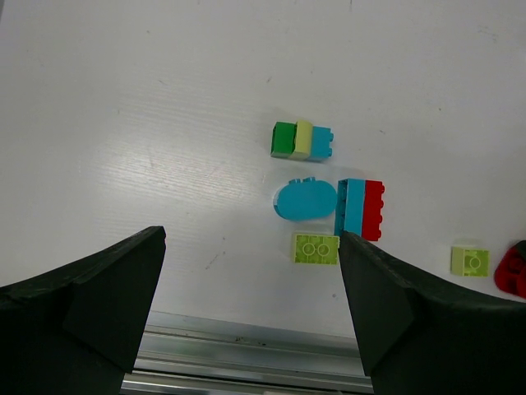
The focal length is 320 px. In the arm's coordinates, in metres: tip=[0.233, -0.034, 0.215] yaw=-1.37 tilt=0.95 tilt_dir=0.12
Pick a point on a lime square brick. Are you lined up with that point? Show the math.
Lime square brick: pixel (470, 262)
Where the gripper would land if lowered straight down: (236, 226)
Error right in the image ≈ 0.260 m
Error up in the image ≈ -0.038 m
Image right, in the arm's axes = (cos(yaw), sin(yaw)) = (cos(-1.37), sin(-1.37)) = (0.199, -0.980)
Image up, in the arm's axes = (-sin(yaw), cos(yaw)) = (0.980, 0.199)
Move = error right × image right + error up × image up = 0.260 × (0.199, -0.980) + (-0.038) × (0.980, 0.199) = (0.015, -0.262) m
Target = tip + move = (0.233, -0.034) + (0.015, -0.262) = (0.248, -0.296) m
Distance to move = √(0.015² + (-0.262)²) = 0.262 m
Lined up (within 0.02 m)? 0.262 ≥ 0.02, so no
